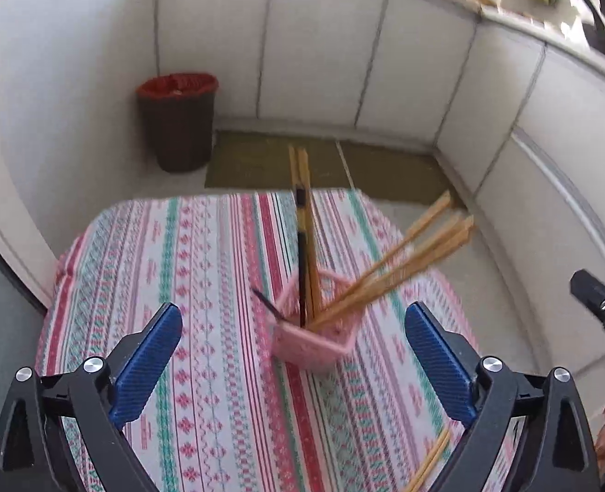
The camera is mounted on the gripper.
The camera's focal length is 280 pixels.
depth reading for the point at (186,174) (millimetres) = 927
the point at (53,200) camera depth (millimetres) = 408
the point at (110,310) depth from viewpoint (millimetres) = 318
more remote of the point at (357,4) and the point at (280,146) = point at (280,146)
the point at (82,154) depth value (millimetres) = 498
